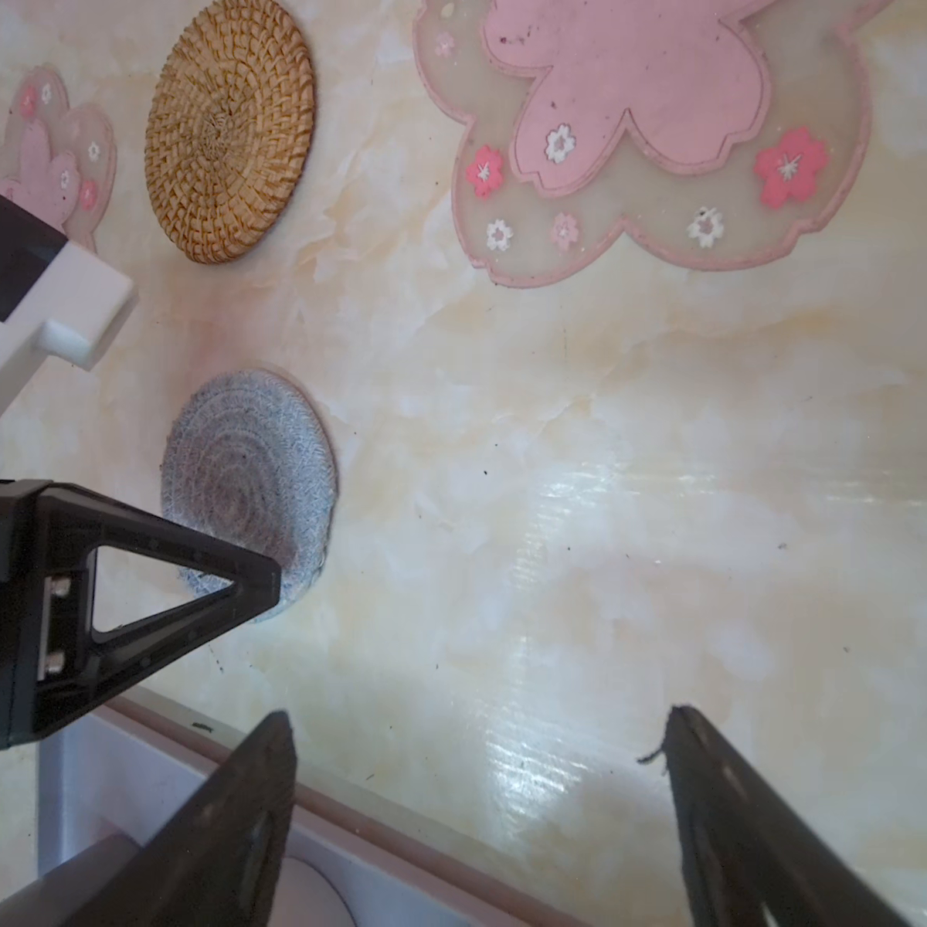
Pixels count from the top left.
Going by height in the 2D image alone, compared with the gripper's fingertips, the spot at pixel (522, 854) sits lower.
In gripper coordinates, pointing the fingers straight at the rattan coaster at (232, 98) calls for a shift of 11 cm to the left and 11 cm up.
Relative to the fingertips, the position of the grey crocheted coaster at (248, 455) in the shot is higher.
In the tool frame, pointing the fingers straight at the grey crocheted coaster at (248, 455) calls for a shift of 10 cm to the left and 2 cm down.
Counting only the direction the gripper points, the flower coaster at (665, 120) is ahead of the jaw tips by 11 cm.
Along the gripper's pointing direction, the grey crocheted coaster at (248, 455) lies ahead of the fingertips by 14 cm.
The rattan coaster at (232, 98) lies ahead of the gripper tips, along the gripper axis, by 21 cm.
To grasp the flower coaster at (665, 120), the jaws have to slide right.
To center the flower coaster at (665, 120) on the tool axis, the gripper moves 6 cm to the right and 10 cm up.
